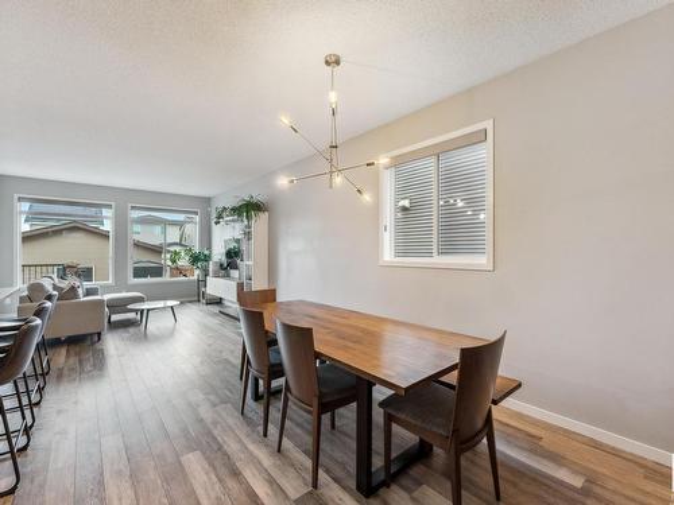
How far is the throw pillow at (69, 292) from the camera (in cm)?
413.3
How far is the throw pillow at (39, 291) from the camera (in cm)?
374.5
